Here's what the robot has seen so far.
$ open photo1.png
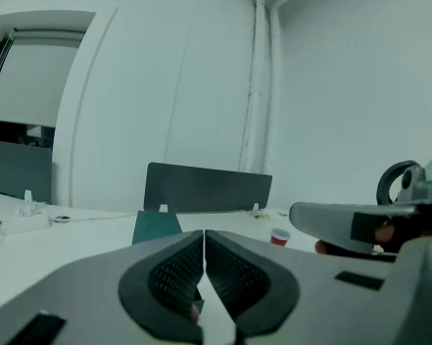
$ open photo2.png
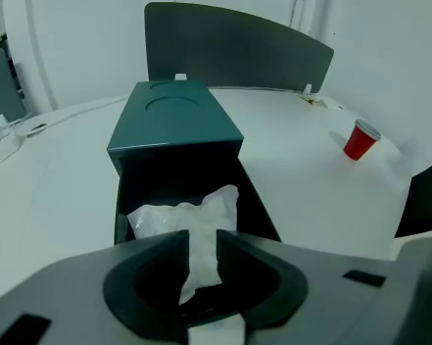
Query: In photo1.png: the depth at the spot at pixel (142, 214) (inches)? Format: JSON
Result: {"value_in": 20.0}
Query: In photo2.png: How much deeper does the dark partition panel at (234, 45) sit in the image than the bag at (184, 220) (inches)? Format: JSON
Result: {"value_in": 9.4}
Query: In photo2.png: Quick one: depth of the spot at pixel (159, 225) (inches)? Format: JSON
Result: {"value_in": 4.8}
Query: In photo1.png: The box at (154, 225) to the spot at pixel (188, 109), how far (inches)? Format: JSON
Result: {"value_in": 24.6}
